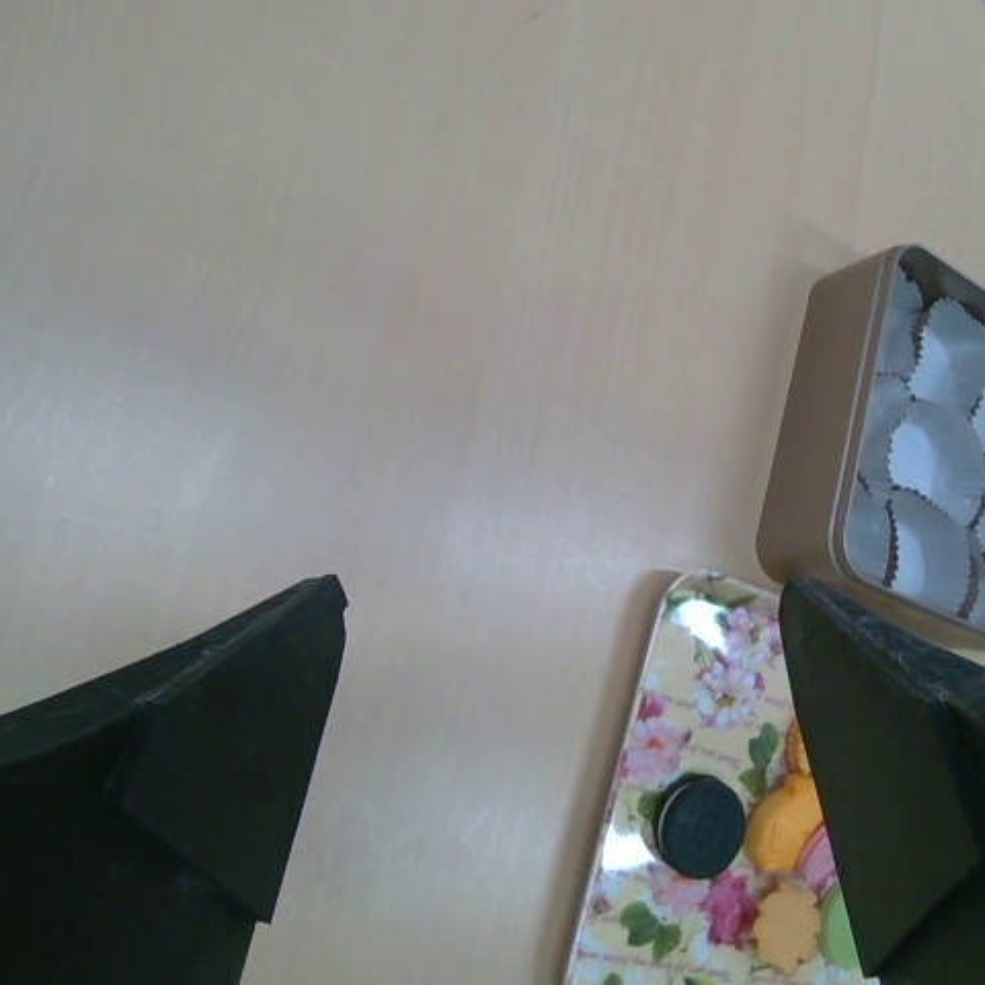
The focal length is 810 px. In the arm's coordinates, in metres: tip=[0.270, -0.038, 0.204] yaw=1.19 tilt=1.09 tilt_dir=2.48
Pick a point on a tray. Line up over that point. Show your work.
Tray: at (713, 706)
Where the gripper would land: (350, 601)
Gap right in the image ≈ 0.176 m
Gap up in the image ≈ -0.052 m
Image right, in the arm's axes = (cos(yaw), sin(yaw)) = (cos(1.19), sin(1.19)) = (0.372, 0.928)
Image up, in the arm's axes = (-sin(yaw), cos(yaw)) = (-0.928, 0.372)
Move = gap right × image right + gap up × image up = 0.176 × (0.372, 0.928) + (-0.052) × (-0.928, 0.372) = (0.114, 0.144) m
Target = tip + move = (0.270, -0.038) + (0.114, 0.144) = (0.384, 0.106) m
Distance to move = √(0.114² + 0.144²) = 0.184 m
Lined up before the move (within 0.02 m)? 0.184 ≥ 0.02, so no
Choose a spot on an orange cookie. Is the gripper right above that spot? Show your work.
Orange cookie: at (784, 932)
Where the gripper would land: (350, 601)
Gap right in the image ≈ 0.210 m
Gap up in the image ≈ -0.161 m
Image right, in the arm's axes = (cos(yaw), sin(yaw)) = (cos(1.19), sin(1.19)) = (0.372, 0.928)
Image up, in the arm's axes = (-sin(yaw), cos(yaw)) = (-0.928, 0.372)
Move = gap right × image right + gap up × image up = 0.210 × (0.372, 0.928) + (-0.161) × (-0.928, 0.372) = (0.228, 0.135) m
Target = tip + move = (0.270, -0.038) + (0.228, 0.135) = (0.498, 0.097) m
Distance to move = √(0.228² + 0.135²) = 0.265 m
Lined up (within 0.02 m)? 0.265 ≥ 0.02, so no
